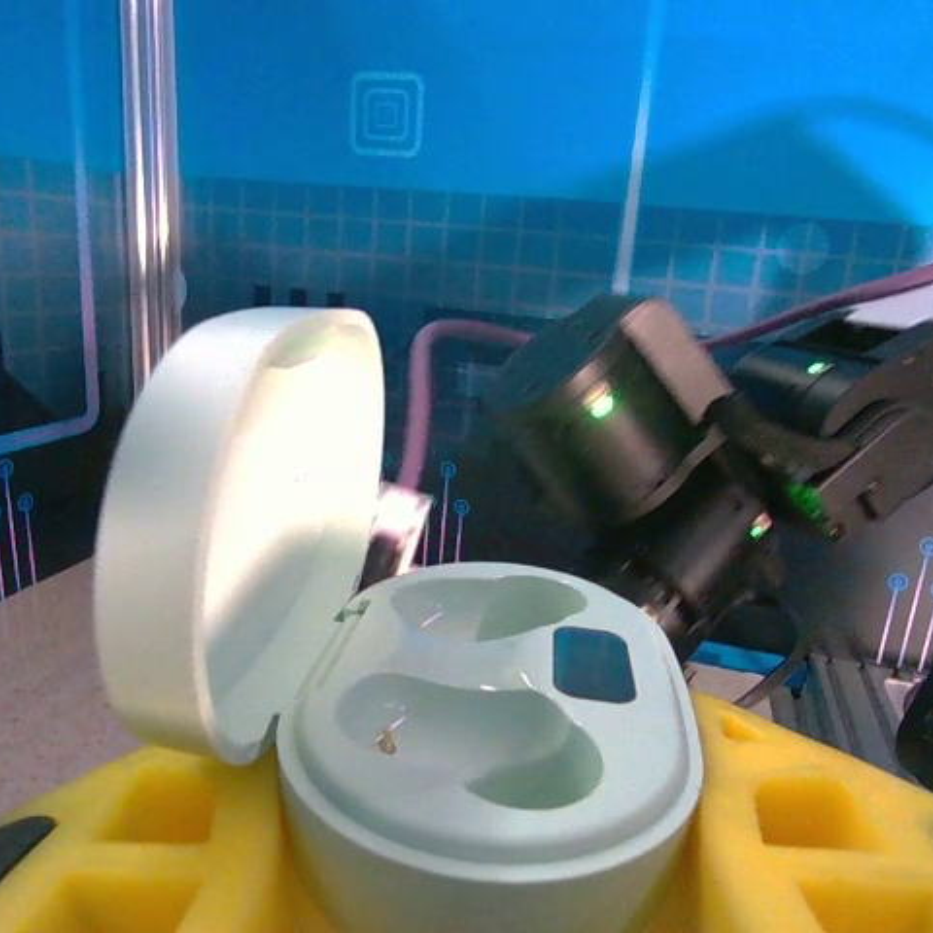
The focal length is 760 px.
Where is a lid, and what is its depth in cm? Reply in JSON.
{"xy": [238, 527], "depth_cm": 7.6}
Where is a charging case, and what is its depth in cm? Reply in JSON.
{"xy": [500, 780], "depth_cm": 6.7}
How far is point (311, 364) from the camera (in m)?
0.088
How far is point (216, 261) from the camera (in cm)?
81.6
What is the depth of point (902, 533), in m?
0.685
